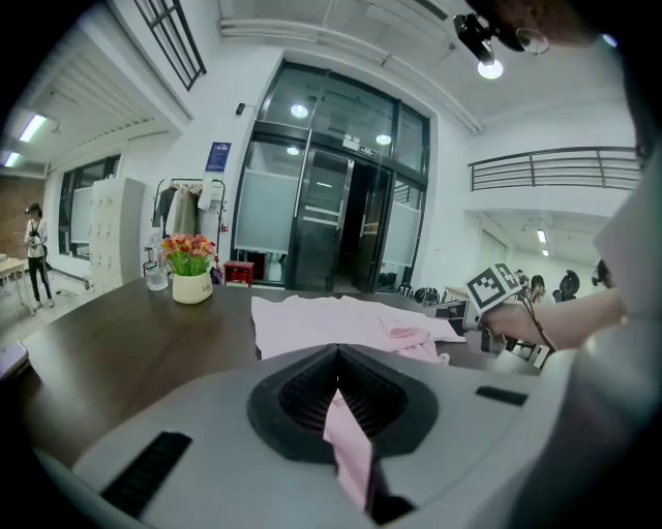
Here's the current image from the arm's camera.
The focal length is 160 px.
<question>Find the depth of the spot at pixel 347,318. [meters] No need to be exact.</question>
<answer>0.43m</answer>
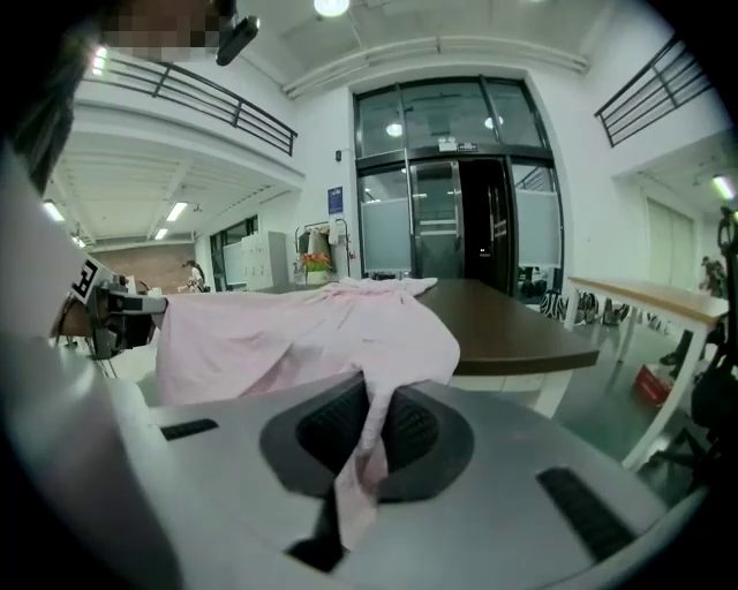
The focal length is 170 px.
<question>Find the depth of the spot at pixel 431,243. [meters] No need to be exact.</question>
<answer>2.69m</answer>
